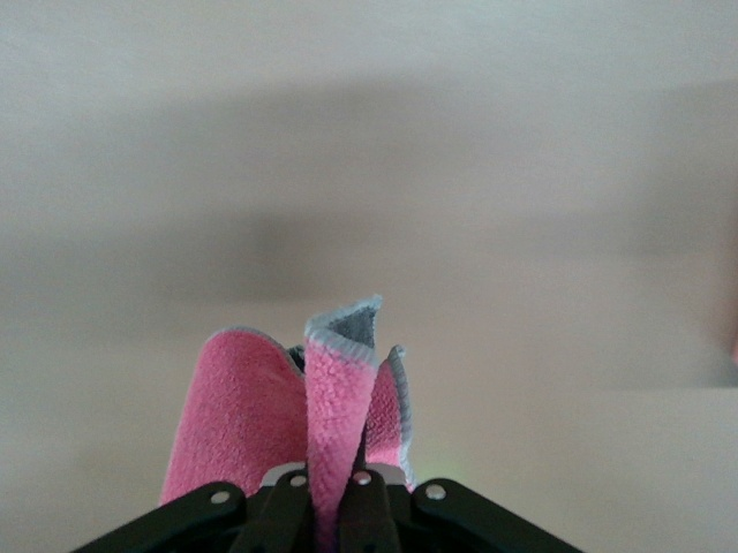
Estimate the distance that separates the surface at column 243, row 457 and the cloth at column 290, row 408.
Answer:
It's about 24 millimetres.
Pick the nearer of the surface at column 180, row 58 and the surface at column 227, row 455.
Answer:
The surface at column 227, row 455, by the look of it.
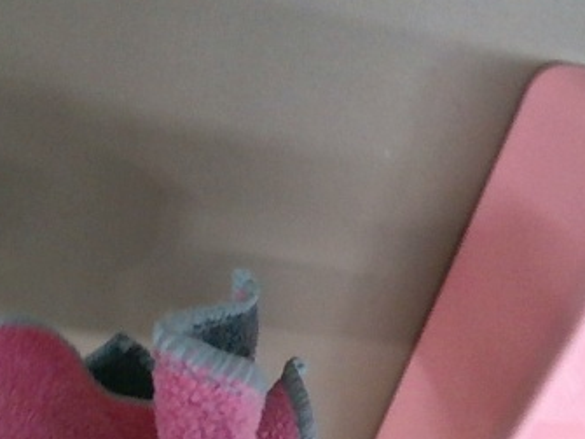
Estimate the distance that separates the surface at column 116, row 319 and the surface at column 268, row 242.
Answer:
It's about 77 millimetres.
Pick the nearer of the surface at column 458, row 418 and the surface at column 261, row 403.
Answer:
The surface at column 261, row 403, by the look of it.
